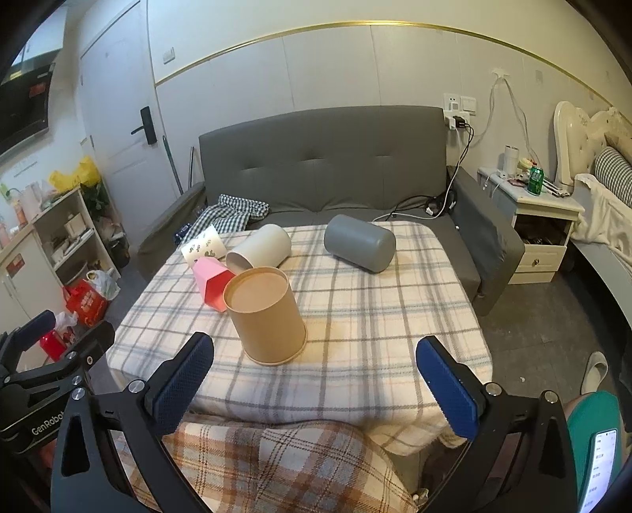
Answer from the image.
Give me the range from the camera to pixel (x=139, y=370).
Close to 25.8 centimeters.

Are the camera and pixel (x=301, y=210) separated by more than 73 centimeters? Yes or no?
yes

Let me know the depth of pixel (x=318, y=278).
Its depth is about 38.3 centimeters.

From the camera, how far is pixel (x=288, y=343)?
25.7 centimeters or so.

